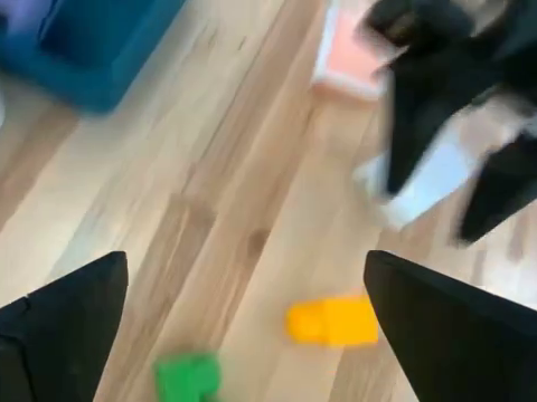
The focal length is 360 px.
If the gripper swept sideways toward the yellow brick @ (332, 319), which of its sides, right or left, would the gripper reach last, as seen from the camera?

right

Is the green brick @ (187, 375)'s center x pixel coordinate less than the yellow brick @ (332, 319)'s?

yes

